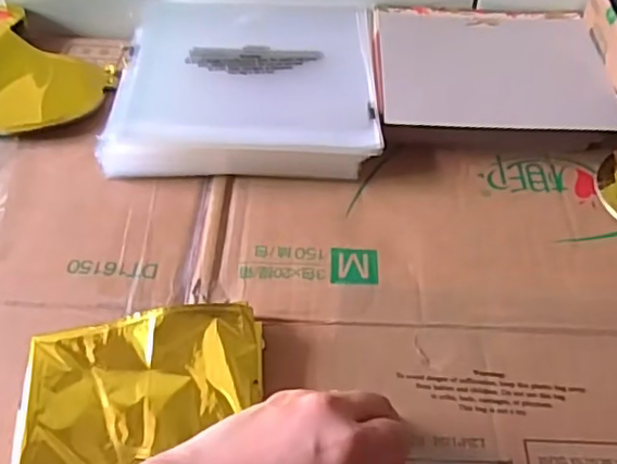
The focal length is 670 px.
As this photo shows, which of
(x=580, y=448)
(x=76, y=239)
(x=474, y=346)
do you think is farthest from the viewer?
(x=76, y=239)

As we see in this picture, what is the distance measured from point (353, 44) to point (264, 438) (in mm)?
424

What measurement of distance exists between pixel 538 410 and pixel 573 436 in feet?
0.08

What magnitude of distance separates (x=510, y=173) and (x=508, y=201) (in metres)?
0.04

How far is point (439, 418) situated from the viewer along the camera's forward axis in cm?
40.4

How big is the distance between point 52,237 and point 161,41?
225 mm

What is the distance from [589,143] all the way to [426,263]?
0.677ft

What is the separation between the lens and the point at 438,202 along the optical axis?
529 mm

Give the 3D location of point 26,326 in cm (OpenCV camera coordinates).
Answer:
(-18.8, 6.3, 44.5)

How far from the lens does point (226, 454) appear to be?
0.988 feet

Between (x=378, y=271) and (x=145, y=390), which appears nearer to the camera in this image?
(x=145, y=390)

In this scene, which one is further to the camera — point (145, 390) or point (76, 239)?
point (76, 239)

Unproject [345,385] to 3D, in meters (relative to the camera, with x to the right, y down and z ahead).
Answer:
(0.023, 0.096, 0.418)

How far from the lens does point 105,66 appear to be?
645 mm

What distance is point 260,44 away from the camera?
63.2 cm

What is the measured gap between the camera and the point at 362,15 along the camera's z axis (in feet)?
2.16

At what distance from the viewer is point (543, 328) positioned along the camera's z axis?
17.65 inches

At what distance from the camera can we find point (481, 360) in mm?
432

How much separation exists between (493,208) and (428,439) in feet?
0.68

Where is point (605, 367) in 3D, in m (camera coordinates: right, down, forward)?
(0.190, 0.087, 0.429)

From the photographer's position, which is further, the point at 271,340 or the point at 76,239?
the point at 76,239

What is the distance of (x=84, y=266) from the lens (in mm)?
486

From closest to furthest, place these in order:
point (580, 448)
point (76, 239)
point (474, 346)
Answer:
point (580, 448), point (474, 346), point (76, 239)
